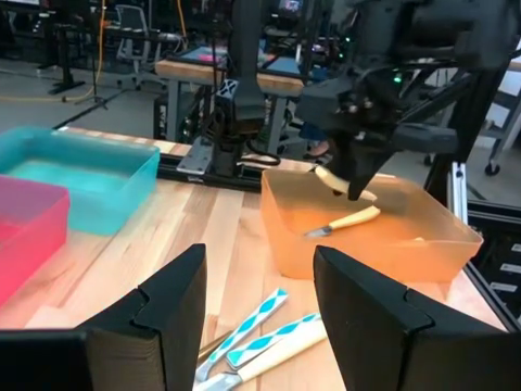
- the orange plastic tray @ <416, 243> or the teal-and-white striped handle @ <242, 354> nearest fingertips: The teal-and-white striped handle
